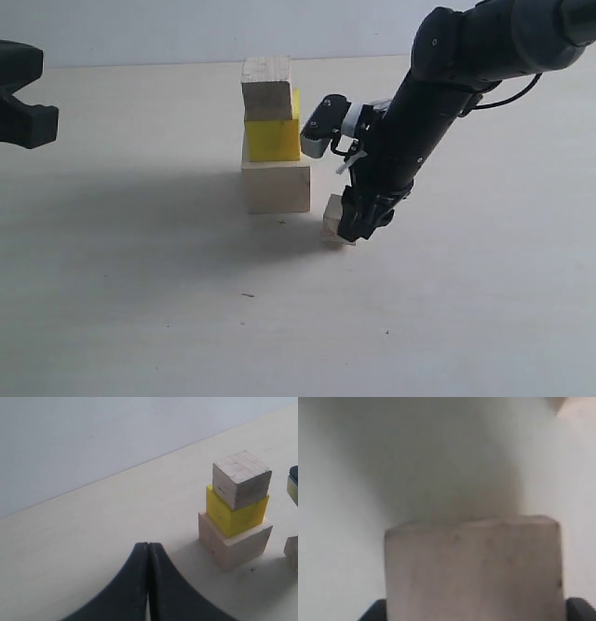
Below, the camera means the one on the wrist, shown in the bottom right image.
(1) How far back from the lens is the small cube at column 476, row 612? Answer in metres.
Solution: 0.098 metres
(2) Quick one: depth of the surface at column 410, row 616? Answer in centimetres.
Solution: 9.9 centimetres
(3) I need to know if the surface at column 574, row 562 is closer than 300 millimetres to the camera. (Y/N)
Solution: Y
